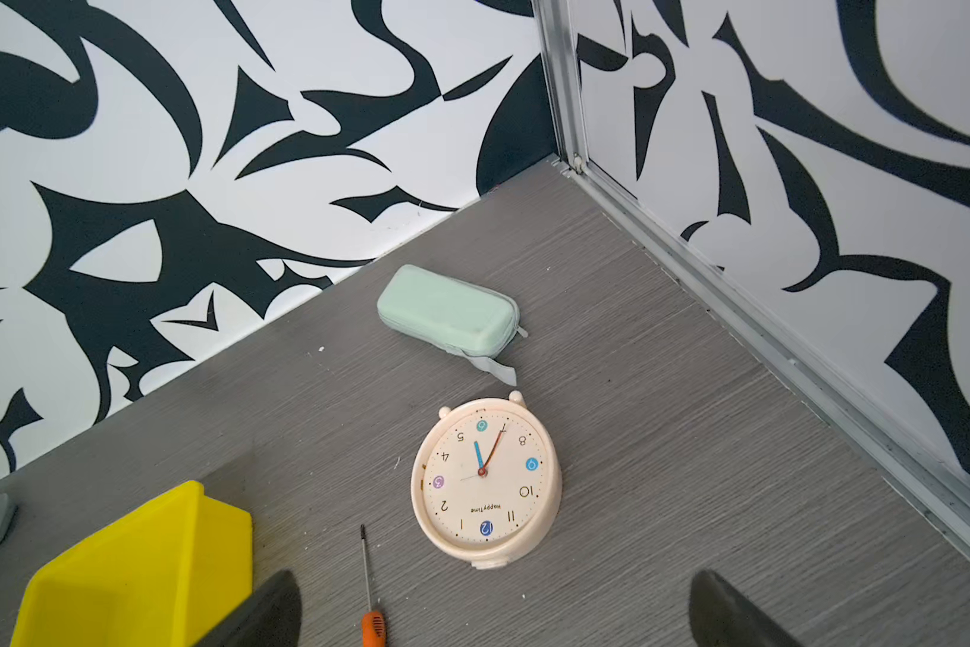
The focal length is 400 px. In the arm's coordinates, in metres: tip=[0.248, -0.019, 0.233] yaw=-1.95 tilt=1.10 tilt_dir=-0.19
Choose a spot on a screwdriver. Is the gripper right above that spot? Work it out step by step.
Screwdriver: pixel (374, 642)
Spot straight below the gripper: (619, 625)
Error right in the image ≈ -0.179 m
Error up in the image ≈ -0.007 m
Image right, in the arm's axes = (cos(yaw), sin(yaw)) = (cos(-1.95), sin(-1.95)) = (-0.370, -0.929)
Image up, in the arm's axes = (-sin(yaw), cos(yaw)) = (0.929, -0.370)
Move = error right * image right + error up * image up = -0.179 * (-0.370, -0.929) + (-0.007) * (0.929, -0.370) = (0.060, 0.169) m
Goal = tip + move = (0.248, -0.019) + (0.060, 0.169) = (0.308, 0.150) m
Distance to move = sqrt(0.060^2 + 0.169^2) = 0.179 m
Lined up (within 0.02 m)? 0.179 >= 0.02, so no
